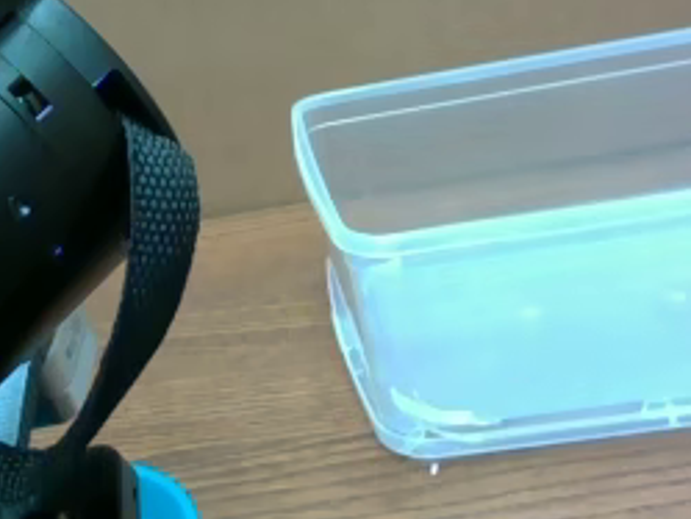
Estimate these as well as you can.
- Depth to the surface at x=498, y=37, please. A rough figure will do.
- roughly 61 cm
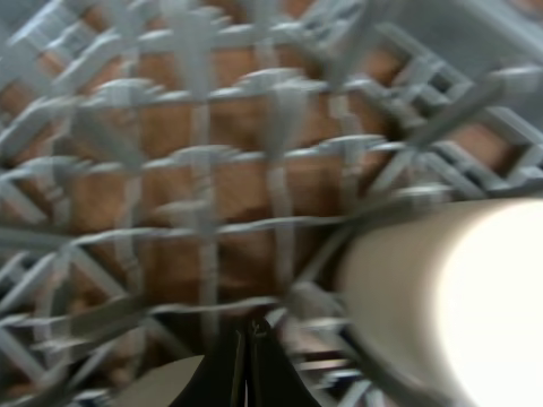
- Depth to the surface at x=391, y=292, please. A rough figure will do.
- roughly 14 cm
